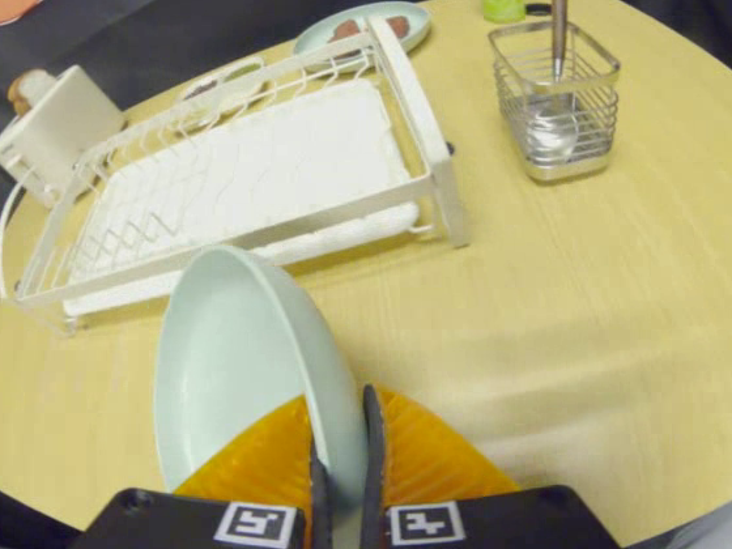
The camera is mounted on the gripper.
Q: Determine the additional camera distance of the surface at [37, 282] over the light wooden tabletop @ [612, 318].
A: Approximately 85 mm
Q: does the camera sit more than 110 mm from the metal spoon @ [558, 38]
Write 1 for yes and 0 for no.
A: 1
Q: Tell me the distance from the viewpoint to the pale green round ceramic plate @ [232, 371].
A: Approximately 225 mm
